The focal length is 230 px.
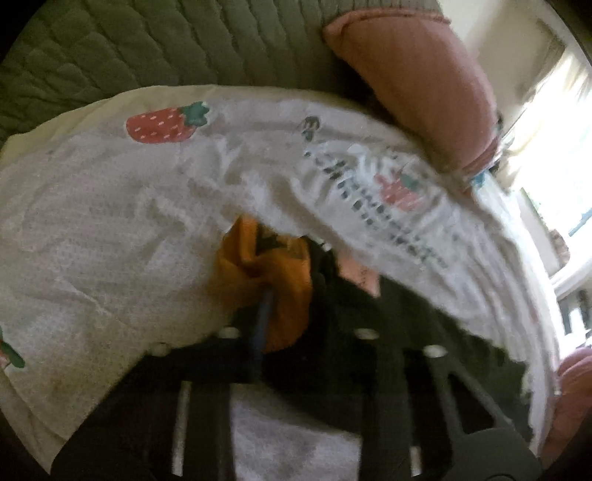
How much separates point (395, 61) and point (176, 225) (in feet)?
1.491

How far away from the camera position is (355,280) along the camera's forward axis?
16.6 centimetres

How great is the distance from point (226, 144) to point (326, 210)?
109mm

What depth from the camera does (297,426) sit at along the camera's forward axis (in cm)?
9.0

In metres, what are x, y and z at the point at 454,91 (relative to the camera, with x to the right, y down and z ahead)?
(0.319, -0.291, 0.304)

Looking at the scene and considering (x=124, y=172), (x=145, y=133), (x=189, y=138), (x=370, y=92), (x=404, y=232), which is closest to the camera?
(x=124, y=172)

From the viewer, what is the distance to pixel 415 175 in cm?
33.6

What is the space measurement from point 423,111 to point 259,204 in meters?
0.393

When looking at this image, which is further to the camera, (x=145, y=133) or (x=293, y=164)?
(x=293, y=164)

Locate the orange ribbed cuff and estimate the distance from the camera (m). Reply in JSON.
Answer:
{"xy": [266, 274], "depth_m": 0.114}

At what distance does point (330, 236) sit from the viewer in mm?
186

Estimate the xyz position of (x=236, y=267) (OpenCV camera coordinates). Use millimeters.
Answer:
(-32, 17, 121)

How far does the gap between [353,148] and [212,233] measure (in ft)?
0.734

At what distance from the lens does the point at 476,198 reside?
1.221ft

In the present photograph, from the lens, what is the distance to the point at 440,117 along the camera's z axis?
337 millimetres

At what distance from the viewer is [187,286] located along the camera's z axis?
0.374ft

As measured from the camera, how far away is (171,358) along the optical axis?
6.3 cm

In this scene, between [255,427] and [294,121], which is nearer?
[255,427]
